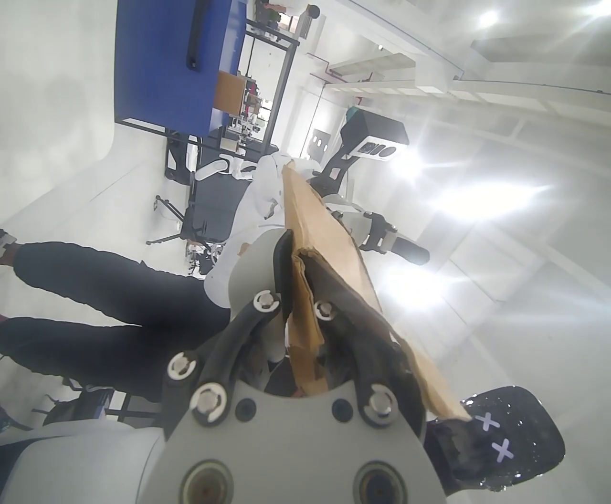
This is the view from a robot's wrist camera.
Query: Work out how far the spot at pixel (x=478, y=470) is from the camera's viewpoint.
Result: 0.351 m
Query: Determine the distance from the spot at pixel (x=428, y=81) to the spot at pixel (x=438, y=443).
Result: 6.742 m
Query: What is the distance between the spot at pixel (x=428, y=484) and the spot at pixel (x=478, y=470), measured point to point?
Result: 0.531 m
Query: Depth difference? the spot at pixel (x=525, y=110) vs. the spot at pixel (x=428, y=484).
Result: 3.974 m
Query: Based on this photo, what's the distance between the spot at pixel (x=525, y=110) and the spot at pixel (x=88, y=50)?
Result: 6.528 m
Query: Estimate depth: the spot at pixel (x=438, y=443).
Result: 0.407 m
